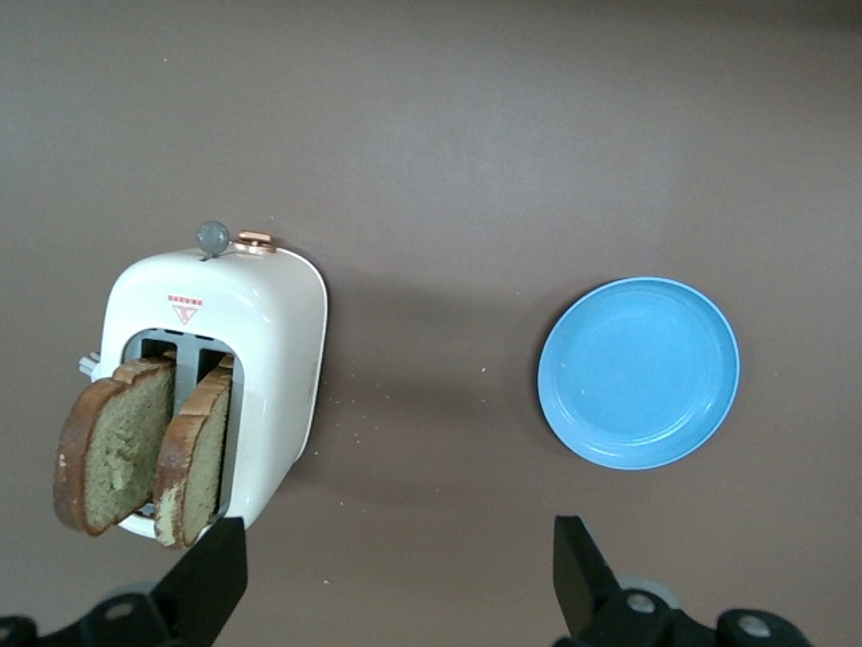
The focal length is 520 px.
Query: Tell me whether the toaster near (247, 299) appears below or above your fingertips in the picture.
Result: above
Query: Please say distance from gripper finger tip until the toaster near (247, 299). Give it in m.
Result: roughly 0.245 m
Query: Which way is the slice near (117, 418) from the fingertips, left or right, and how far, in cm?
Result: 19.2 cm to the left
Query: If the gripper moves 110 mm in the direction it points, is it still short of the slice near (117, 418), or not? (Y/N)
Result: Y
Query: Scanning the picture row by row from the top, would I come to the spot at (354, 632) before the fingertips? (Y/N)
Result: N
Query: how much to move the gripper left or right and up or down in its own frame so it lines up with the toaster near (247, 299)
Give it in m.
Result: 0.121 m to the left, 0.065 m up
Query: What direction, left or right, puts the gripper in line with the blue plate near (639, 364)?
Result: right
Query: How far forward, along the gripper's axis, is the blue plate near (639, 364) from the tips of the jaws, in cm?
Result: roughly 36.6 cm
